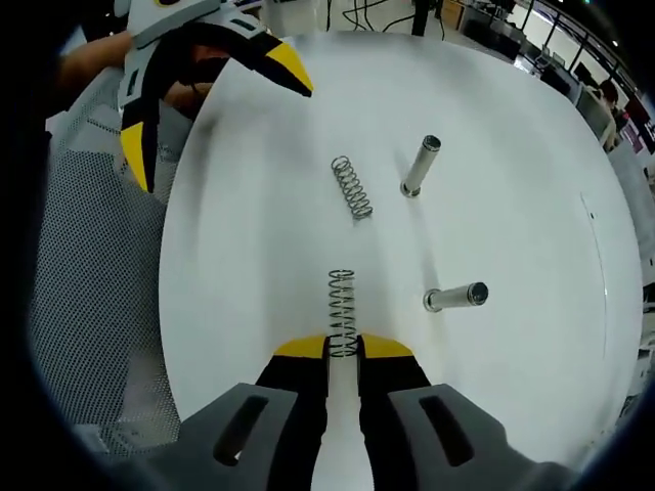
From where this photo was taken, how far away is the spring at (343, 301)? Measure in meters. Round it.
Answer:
Looks like 0.14 m.
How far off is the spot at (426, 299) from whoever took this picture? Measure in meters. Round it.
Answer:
It's 0.14 m away.
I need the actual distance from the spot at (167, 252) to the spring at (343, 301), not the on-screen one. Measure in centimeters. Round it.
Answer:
Estimated: 16 cm.
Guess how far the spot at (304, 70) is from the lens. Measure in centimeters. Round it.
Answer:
12 cm.
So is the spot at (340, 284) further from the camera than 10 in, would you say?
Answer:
No.
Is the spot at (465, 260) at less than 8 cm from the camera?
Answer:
No.
